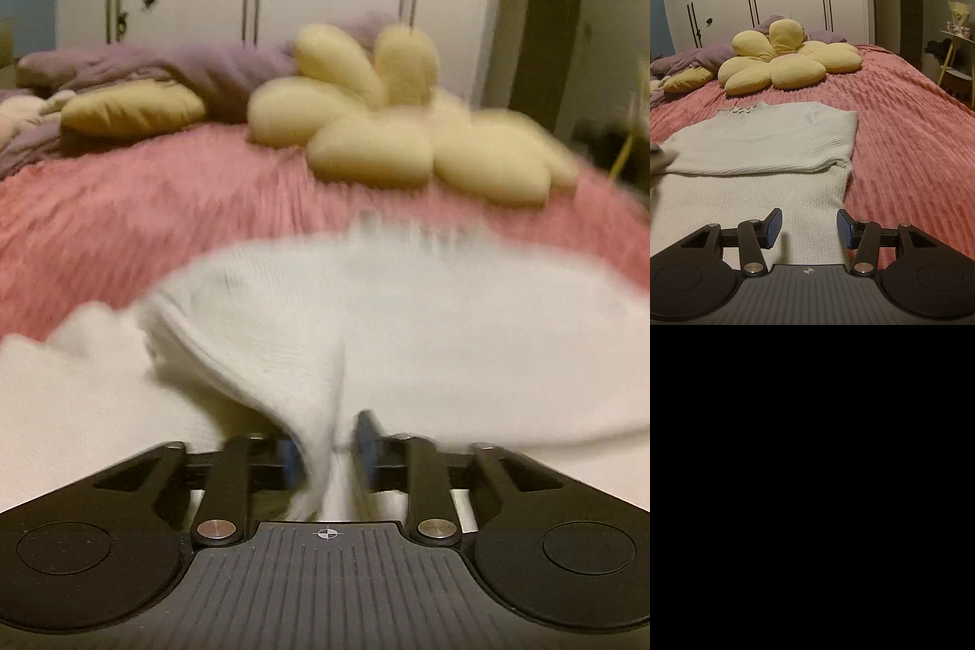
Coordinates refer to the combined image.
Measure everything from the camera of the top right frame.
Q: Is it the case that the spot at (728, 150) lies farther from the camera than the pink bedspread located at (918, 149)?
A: yep
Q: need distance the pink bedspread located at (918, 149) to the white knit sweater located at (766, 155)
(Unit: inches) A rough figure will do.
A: 9 inches
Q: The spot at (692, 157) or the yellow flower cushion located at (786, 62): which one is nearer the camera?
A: the spot at (692, 157)
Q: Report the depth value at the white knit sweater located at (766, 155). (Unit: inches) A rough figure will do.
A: 11 inches
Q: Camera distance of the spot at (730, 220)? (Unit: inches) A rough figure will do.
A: 8 inches
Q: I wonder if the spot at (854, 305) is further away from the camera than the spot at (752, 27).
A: nope
